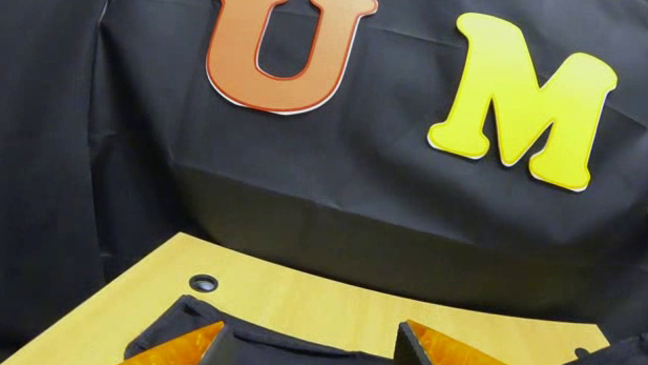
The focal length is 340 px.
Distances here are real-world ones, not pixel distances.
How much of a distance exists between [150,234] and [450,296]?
71.6 cm

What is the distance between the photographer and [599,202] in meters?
0.494

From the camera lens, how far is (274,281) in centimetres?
63.1

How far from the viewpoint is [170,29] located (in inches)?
22.47

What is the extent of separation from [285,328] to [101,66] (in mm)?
714

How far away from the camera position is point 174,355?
0.102 m

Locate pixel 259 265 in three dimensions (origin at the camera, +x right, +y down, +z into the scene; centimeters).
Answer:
(-13.5, 19.7, 67.6)

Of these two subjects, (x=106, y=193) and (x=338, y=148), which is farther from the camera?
(x=106, y=193)

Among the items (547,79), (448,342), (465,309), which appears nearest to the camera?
(448,342)

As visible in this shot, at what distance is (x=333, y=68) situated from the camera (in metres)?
0.556

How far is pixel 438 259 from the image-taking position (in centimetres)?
62.1

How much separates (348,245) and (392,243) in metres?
0.086

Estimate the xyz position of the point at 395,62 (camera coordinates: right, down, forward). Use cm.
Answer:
(12.2, -23.6, 53.9)

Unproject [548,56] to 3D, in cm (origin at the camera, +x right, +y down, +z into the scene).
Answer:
(41.1, -26.9, 47.7)

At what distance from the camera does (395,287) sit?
664 millimetres

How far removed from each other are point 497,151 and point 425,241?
234 millimetres

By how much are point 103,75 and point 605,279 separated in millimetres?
1287

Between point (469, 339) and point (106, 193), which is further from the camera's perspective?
point (106, 193)

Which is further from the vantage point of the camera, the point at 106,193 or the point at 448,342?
the point at 106,193

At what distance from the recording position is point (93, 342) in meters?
0.342

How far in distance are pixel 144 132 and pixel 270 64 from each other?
31.5 cm

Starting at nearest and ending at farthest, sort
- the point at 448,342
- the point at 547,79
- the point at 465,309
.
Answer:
the point at 448,342 < the point at 547,79 < the point at 465,309

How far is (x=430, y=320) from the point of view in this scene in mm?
593
